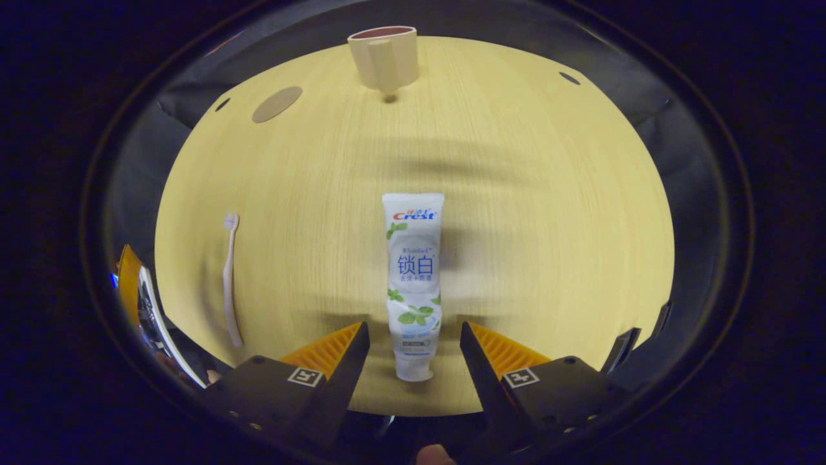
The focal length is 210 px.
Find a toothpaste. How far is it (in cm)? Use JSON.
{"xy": [413, 278], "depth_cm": 13.1}
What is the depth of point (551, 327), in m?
0.14
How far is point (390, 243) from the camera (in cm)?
13.7
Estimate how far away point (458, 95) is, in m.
0.18
